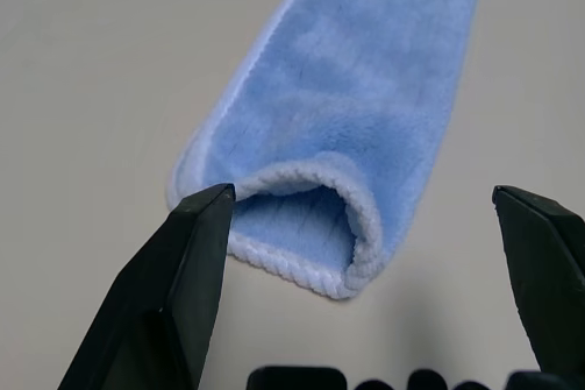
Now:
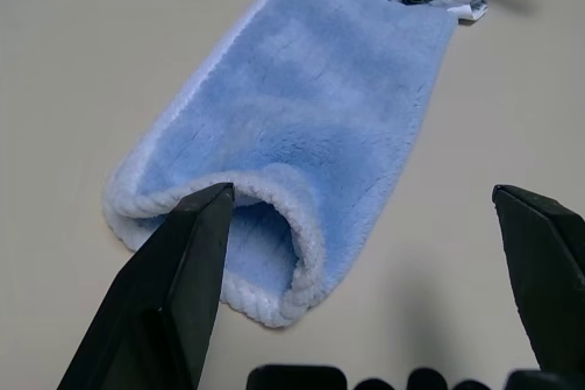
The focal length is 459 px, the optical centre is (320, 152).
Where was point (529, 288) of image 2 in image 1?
on the gripper
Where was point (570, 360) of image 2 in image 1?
on the gripper
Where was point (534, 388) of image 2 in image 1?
on the gripper
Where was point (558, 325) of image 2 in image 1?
on the gripper
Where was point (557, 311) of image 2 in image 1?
on the gripper
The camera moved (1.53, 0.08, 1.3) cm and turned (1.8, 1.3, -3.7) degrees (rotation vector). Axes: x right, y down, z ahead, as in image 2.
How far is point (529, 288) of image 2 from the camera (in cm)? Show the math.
Same point in image 1: it moves with the camera, so can't triangulate
Estimated depth ≈ 9.7 cm
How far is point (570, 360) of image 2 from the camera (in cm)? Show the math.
Same point in image 1: it moves with the camera, so can't triangulate
Estimated depth ≈ 8.1 cm
